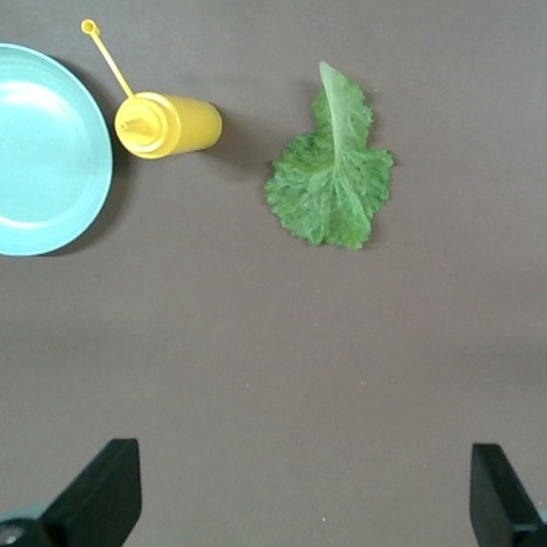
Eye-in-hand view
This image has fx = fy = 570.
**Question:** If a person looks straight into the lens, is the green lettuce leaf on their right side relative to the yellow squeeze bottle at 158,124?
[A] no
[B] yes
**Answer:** A

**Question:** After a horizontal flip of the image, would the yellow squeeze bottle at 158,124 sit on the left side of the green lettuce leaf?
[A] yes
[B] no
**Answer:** B

